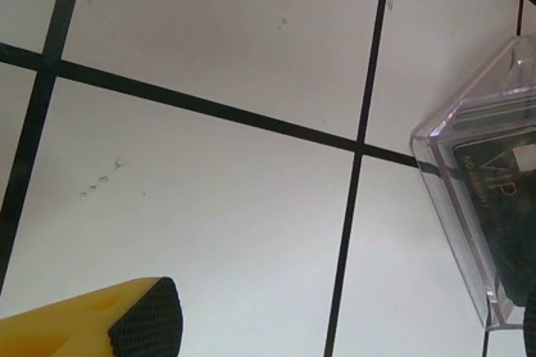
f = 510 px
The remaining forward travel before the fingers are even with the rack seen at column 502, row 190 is 0.097 m.
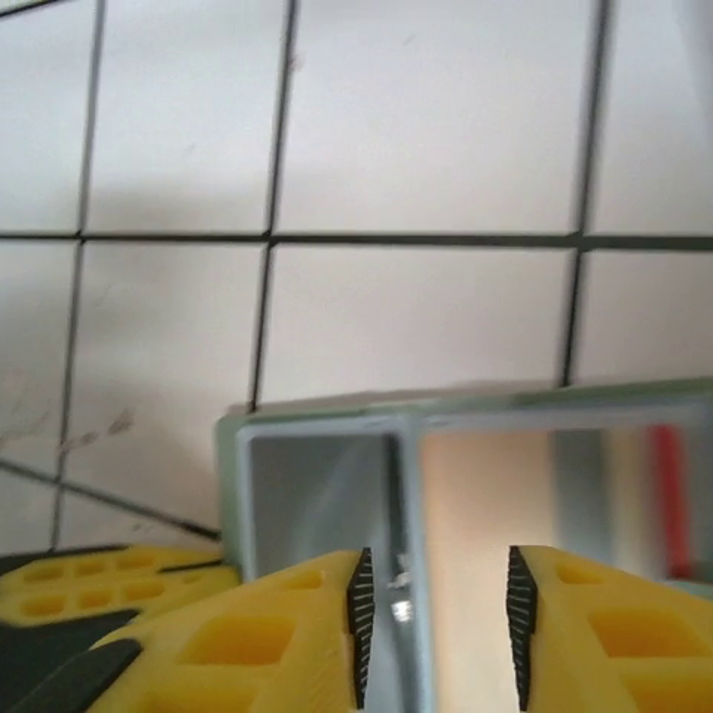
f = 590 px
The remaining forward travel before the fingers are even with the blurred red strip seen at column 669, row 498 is 0.038 m.
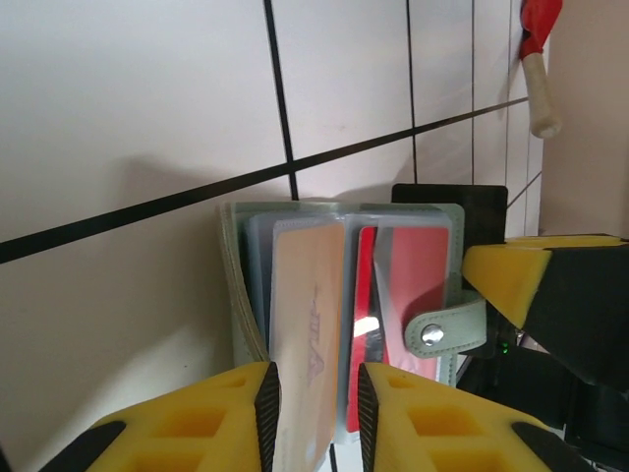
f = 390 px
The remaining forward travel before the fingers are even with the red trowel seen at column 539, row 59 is 0.313 m.
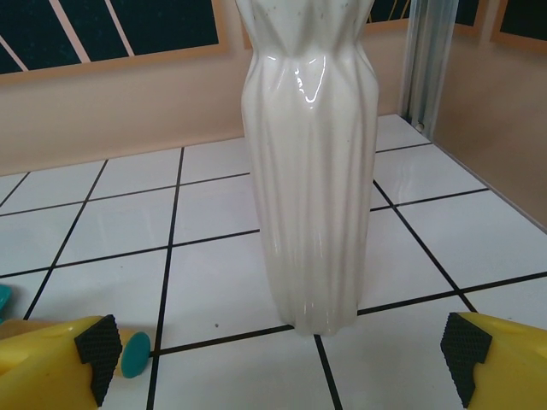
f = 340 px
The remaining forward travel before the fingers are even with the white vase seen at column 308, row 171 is 0.063 m.
